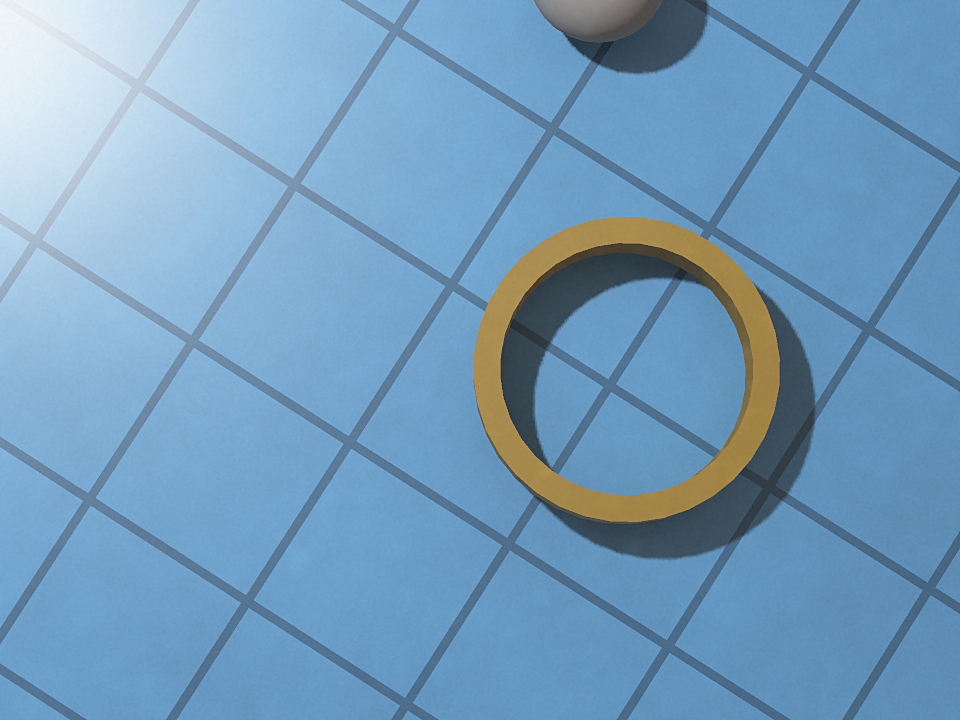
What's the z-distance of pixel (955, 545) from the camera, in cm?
83.8 cm.
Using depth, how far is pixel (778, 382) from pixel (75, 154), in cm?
22.9 cm.
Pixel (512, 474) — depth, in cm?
83.7 cm.
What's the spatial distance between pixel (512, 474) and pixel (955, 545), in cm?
13.8 cm.
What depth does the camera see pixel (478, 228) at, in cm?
84.6 cm.
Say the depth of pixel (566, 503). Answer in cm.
81.5 cm.
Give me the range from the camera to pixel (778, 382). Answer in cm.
81.8 cm.
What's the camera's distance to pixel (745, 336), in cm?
82.7 cm.
